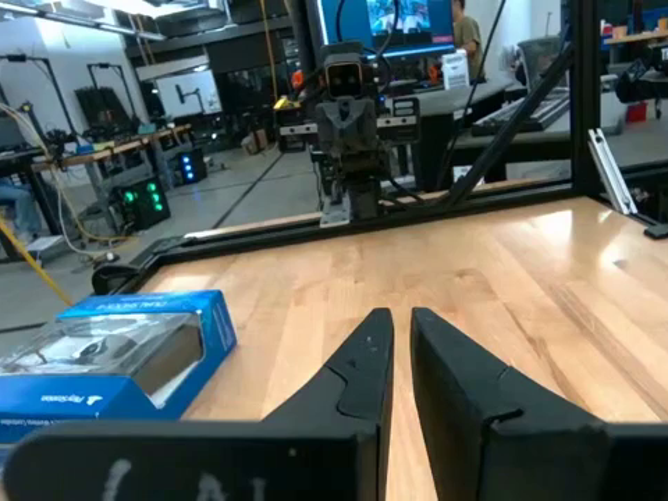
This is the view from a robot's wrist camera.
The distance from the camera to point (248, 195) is 541 cm.
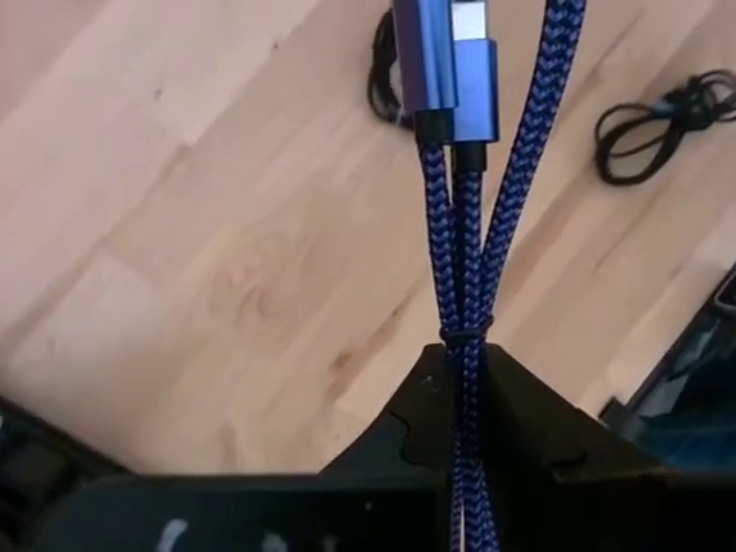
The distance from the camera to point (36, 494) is 31 cm.
